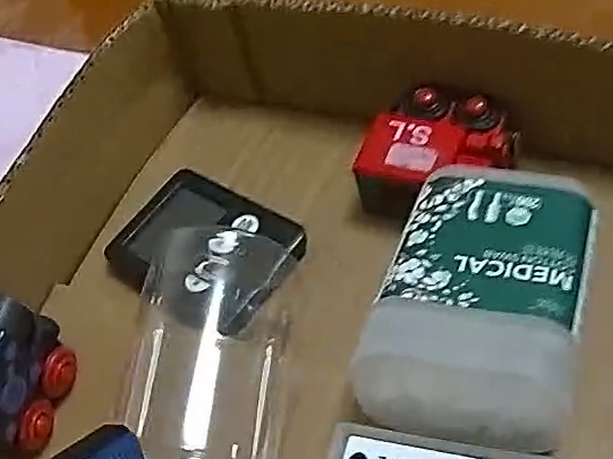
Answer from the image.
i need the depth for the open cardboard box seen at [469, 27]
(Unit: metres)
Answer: Close to 0.300 m.
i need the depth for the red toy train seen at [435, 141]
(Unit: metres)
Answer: Close to 0.309 m.
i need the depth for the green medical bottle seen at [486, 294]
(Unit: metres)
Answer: Close to 0.243 m.
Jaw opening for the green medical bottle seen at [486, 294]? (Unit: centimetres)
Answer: About 6.0 cm.
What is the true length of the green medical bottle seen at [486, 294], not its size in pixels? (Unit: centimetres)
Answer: It's about 8.9 cm long.
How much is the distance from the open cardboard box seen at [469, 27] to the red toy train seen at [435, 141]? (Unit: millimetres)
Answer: It's about 44 mm.
